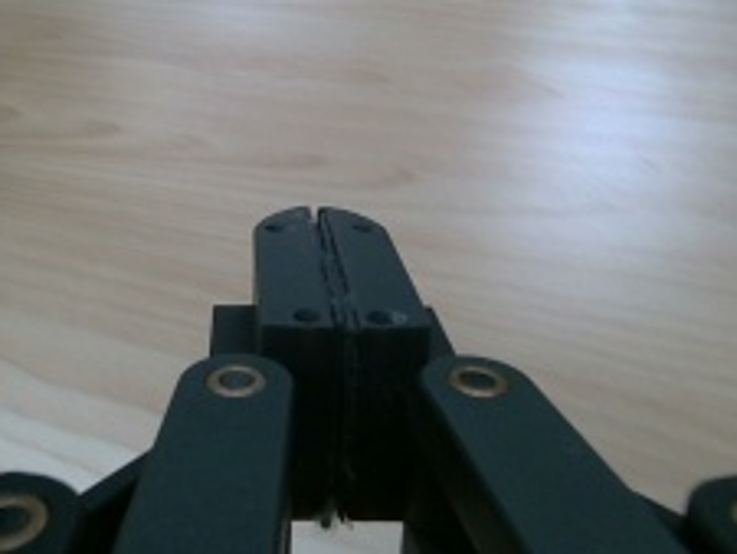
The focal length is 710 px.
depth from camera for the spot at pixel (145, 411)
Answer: 0.187 m
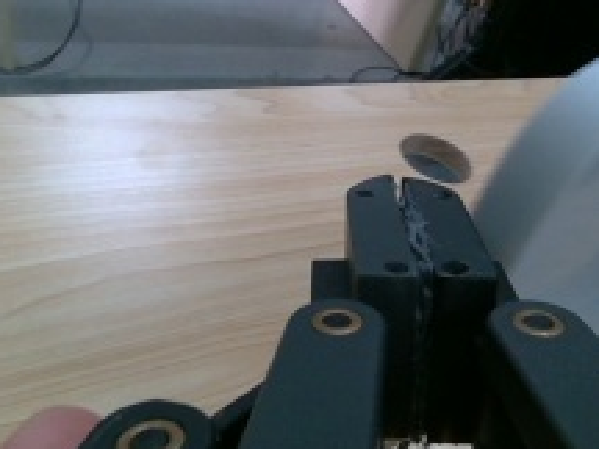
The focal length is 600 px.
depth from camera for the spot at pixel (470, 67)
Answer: 1.485 m
